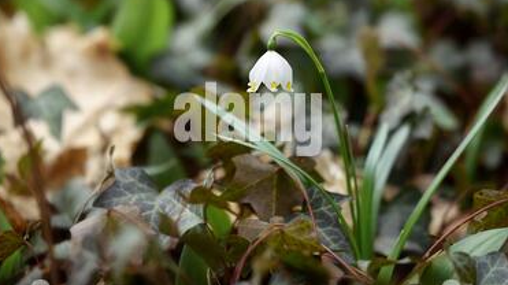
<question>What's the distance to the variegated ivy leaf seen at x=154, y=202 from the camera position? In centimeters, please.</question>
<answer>57.0 cm</answer>
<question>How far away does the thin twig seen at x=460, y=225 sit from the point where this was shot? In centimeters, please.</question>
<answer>55.5 cm</answer>
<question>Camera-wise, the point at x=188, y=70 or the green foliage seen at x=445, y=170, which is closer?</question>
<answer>The green foliage seen at x=445, y=170</answer>
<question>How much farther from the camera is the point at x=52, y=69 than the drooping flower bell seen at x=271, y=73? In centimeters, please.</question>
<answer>28.7 cm</answer>
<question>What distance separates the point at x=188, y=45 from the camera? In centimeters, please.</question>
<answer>85.3 cm</answer>
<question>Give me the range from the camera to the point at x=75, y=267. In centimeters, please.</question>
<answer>51.5 cm</answer>
